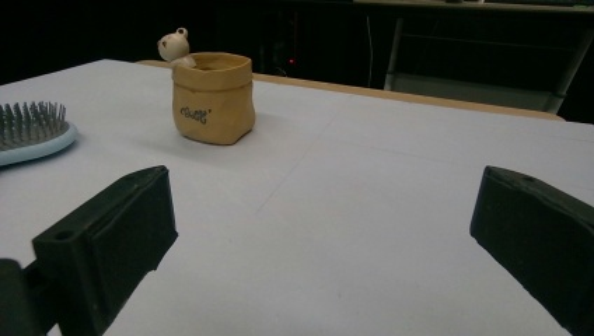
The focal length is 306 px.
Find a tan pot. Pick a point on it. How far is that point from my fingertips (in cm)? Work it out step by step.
Where the fingertips would meet: pixel (320, 185), depth ≈ 11.2 cm
Tan pot: pixel (212, 98), depth ≈ 28.3 cm
Forward = object depth - fingertip depth = 28.3 - 11.2 = 17.1 cm
Right of the fingertips ≈ -8.7 cm
Down from the fingertips ≈ -7.1 cm
Straight-line distance = √(forward² + right² + down²) = √(17.1² + (-8.7)² + (-7.1)²) = 20.5 cm
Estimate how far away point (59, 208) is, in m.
0.228
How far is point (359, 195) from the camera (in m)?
0.245
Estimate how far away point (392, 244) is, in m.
0.201
